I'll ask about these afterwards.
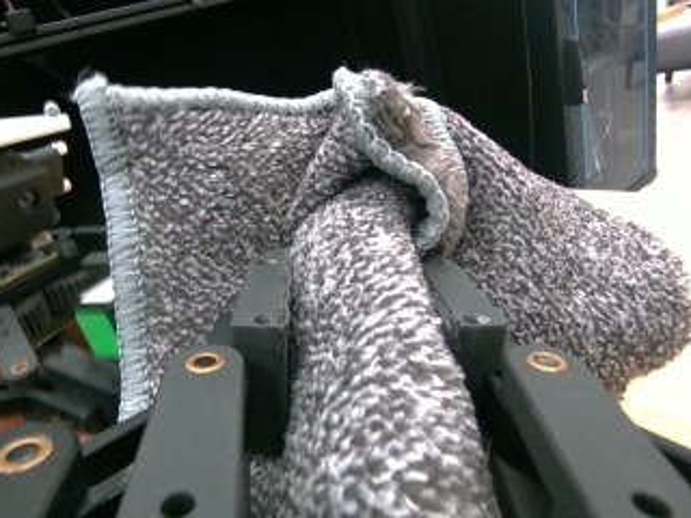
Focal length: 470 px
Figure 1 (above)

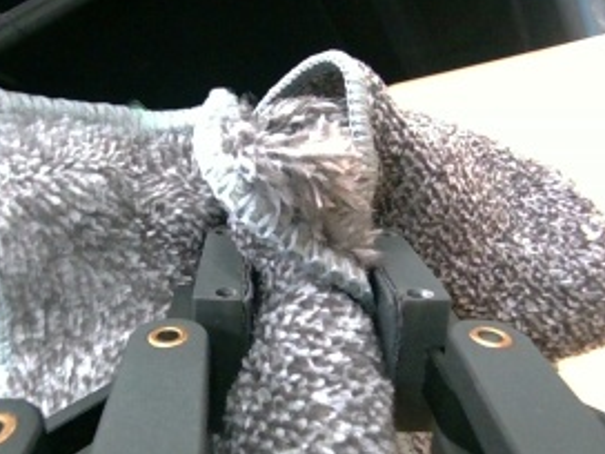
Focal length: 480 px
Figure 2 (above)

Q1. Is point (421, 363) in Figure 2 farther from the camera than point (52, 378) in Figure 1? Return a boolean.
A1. false

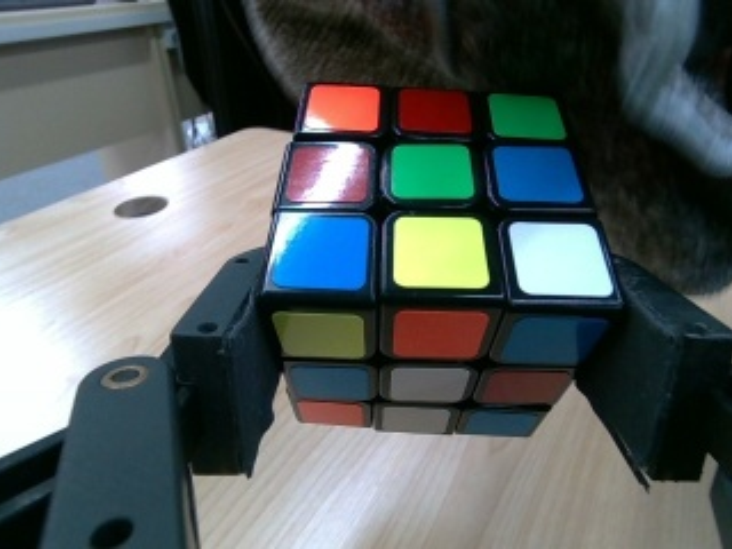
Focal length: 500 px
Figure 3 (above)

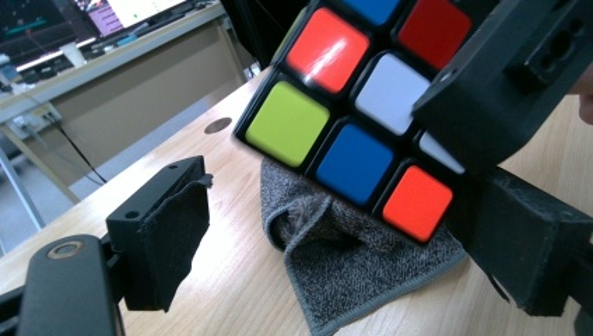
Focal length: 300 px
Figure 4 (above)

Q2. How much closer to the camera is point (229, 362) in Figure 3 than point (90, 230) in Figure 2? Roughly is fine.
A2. 0.02 m

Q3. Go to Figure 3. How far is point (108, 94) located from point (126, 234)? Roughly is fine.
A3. about 1.41 m

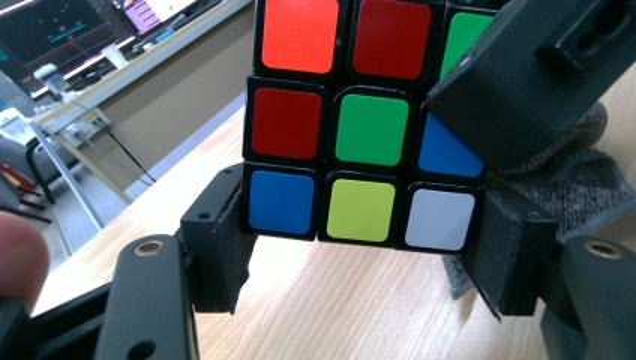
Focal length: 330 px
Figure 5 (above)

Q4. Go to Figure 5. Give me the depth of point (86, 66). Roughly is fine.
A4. about 1.43 m

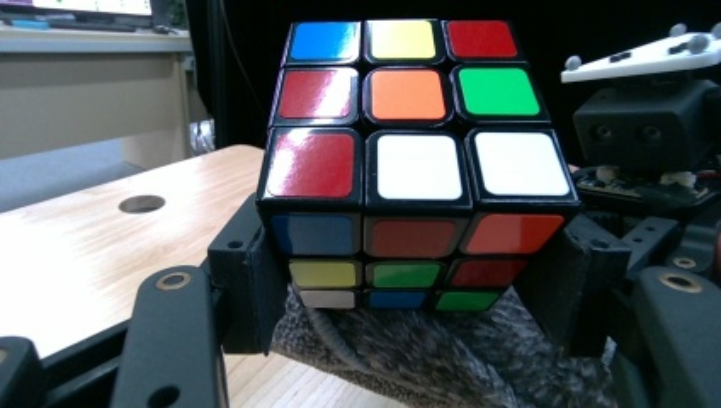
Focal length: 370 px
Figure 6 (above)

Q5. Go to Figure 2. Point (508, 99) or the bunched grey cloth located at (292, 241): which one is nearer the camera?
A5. the bunched grey cloth located at (292, 241)

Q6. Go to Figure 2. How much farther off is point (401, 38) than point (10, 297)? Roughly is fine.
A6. about 1.29 m

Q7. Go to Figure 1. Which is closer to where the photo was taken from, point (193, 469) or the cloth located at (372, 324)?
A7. point (193, 469)

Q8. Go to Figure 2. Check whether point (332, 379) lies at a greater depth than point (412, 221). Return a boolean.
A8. false

